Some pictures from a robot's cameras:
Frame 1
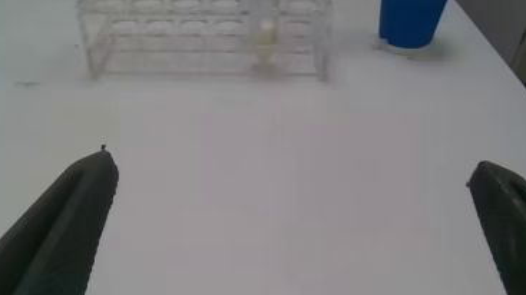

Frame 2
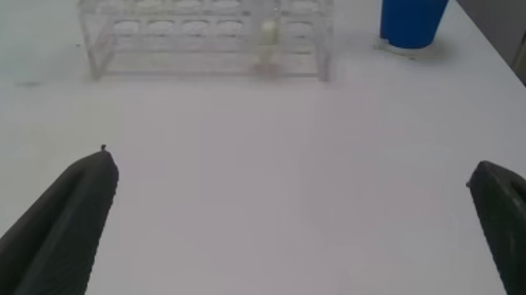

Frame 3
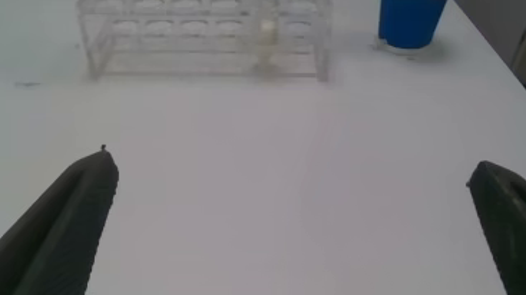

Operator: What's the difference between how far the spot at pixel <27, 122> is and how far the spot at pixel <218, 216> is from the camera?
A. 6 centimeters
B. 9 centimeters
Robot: B
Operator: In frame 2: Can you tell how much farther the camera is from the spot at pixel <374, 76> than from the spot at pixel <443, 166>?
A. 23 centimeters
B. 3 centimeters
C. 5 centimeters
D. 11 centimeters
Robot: D
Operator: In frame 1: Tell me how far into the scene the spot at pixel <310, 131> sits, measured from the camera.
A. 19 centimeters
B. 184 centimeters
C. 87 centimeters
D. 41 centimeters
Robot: D
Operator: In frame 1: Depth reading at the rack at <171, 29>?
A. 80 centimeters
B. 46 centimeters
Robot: B
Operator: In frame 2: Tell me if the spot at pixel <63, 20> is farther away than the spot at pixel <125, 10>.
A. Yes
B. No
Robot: A
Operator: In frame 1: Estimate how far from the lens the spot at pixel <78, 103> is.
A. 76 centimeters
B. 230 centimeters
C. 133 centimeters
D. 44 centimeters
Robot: D
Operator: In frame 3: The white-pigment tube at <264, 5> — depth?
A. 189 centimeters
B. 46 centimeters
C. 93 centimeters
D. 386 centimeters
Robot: B
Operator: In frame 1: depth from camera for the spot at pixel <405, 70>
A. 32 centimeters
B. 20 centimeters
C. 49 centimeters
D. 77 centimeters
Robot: C
